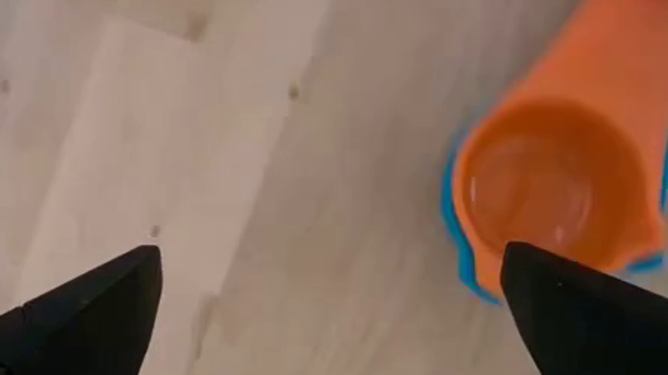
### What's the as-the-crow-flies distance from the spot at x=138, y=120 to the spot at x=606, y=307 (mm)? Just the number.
182

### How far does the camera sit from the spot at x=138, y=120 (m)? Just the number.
0.203

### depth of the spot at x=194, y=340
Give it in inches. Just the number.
7.9

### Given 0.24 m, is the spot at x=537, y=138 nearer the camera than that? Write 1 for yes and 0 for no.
1

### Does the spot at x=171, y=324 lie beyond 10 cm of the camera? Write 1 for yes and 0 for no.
1

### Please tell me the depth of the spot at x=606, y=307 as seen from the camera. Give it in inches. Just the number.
3.2

